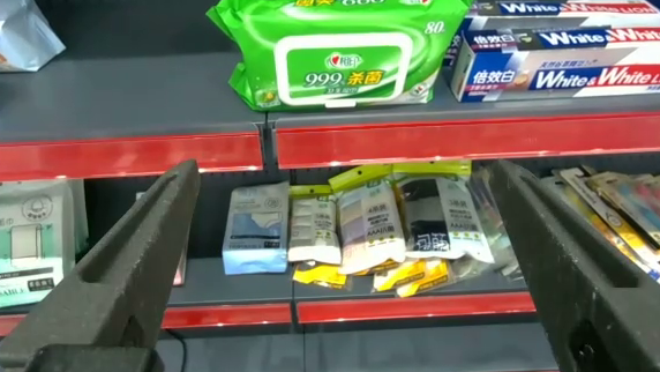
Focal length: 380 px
Determine whether pixel (16, 146) or pixel (415, 173) is closer to the camera.
A. pixel (16, 146)
B. pixel (415, 173)

A

Tell me how far into the scene pixel (189, 354) sits, measured from the camera.
A. 95.3 centimeters
B. 51.5 centimeters

A

Determine the distance from pixel (189, 354) to pixel (444, 112).
A. 45.4 centimeters
B. 90.3 centimeters
C. 22.8 centimeters

B

What distance is pixel (444, 112) from the camera at?
A. 80.5 centimeters
B. 24.2 centimeters
C. 36.2 centimeters
D. 53.9 centimeters

C

What's the distance to pixel (91, 41) from the camera position?
A. 75.2 centimeters
B. 45.6 centimeters

B

What distance separates pixel (239, 346) from the camera?
A. 97.1 centimeters
B. 23.0 centimeters
C. 47.3 centimeters
D. 199.6 centimeters

A

